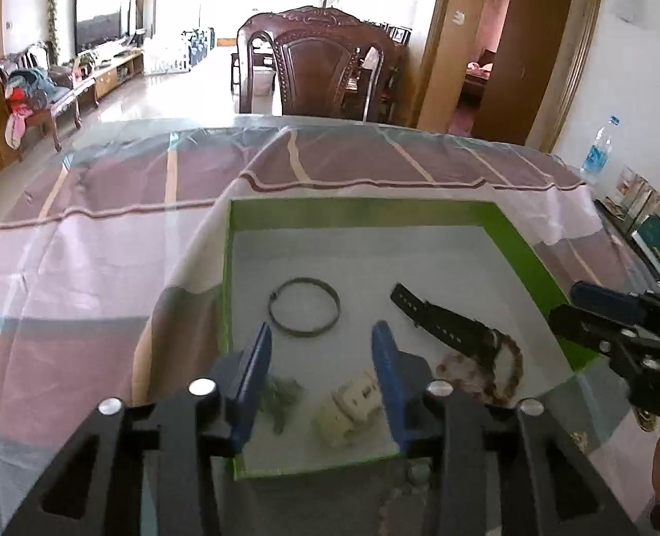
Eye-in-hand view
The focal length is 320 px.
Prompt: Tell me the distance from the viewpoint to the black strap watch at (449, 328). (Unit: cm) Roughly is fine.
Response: 25 centimeters

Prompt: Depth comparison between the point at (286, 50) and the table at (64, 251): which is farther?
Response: The point at (286, 50)

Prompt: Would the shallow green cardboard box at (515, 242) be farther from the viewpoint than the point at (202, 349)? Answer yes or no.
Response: Yes

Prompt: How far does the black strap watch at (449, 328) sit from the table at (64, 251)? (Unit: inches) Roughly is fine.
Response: 16 inches

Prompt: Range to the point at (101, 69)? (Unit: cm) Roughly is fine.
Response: 236 centimeters

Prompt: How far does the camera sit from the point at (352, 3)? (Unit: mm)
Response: 3268 millimeters

